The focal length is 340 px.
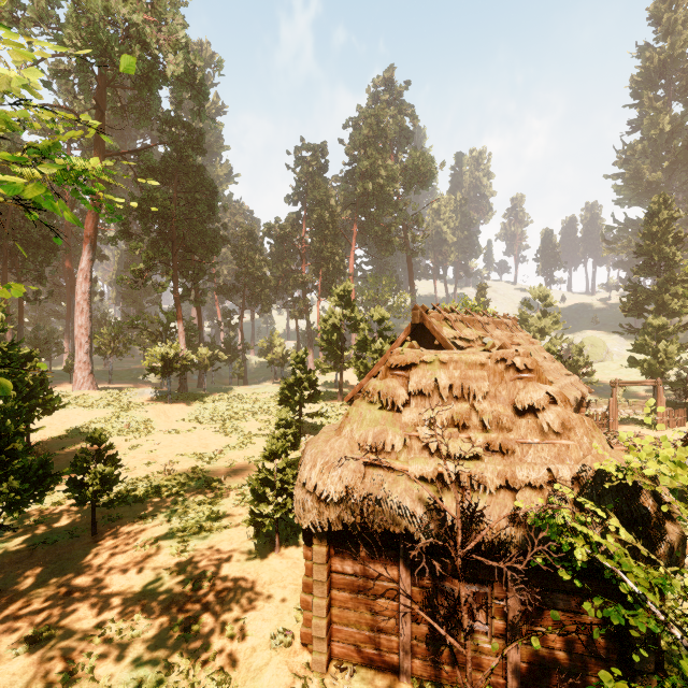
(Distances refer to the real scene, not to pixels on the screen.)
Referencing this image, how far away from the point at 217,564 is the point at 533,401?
33.8 ft

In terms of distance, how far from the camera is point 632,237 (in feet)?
245

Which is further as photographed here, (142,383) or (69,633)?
(142,383)

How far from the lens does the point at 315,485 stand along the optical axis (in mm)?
6996

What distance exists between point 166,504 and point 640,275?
53.4m

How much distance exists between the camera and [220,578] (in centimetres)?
1011

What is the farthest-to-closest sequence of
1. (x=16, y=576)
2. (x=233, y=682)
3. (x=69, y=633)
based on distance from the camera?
(x=16, y=576)
(x=69, y=633)
(x=233, y=682)

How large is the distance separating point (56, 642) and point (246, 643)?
4.48 metres

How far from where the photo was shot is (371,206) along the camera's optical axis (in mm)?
55188

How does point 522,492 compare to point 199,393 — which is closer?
point 522,492

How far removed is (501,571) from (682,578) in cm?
720

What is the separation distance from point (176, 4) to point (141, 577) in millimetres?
48370

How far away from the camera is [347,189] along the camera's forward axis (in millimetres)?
67438

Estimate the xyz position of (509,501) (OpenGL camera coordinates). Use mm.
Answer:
(2936, -2802, -6121)

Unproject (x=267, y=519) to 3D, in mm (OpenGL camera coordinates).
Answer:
(-2397, -5481, -10727)

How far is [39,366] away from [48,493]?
11948 mm

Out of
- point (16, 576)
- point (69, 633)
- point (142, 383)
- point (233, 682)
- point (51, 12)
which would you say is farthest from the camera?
point (142, 383)

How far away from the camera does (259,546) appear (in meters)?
11.4

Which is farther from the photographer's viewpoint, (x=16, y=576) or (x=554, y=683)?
(x=16, y=576)

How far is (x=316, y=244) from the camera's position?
5194 centimetres

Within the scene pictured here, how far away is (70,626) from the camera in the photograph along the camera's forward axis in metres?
8.48

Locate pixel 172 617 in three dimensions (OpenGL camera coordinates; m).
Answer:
(-4.37, -6.97, -8.76)

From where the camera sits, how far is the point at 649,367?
3144 cm
